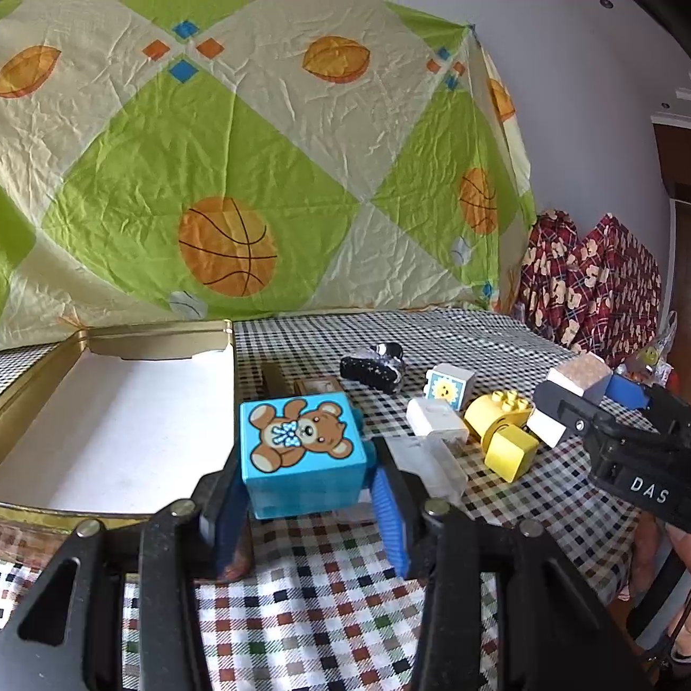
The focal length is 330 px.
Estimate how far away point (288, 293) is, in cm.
52.9
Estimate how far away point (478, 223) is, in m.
0.608
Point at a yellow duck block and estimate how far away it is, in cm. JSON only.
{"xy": [511, 452], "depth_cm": 18.5}
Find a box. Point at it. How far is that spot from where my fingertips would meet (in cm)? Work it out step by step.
Where the fingertips would meet: pixel (308, 448), depth ≈ 13.1 cm
Box: pixel (305, 461), depth ≈ 9.4 cm
Forward = object depth - fingertip depth = 9.4 - 13.1 = -3.7 cm
Right of the fingertips ≈ -0.1 cm
Down from the fingertips ≈ -0.5 cm
Straight-line distance = √(forward² + right² + down²) = √((-3.7)² + (-0.1)² + (-0.5)²) = 3.7 cm
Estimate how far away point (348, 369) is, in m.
0.335
